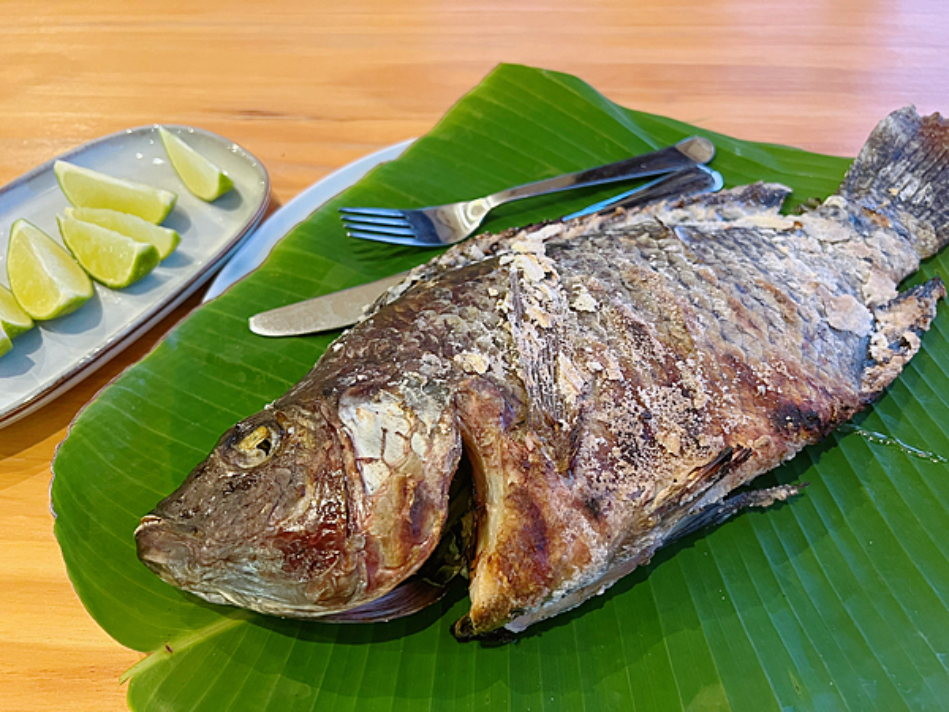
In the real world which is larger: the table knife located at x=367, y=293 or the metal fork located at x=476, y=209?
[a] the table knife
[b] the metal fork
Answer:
a
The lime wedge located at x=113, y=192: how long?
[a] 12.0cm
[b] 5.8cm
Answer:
b
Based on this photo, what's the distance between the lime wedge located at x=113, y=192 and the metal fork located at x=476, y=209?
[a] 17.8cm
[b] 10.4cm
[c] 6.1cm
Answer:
a
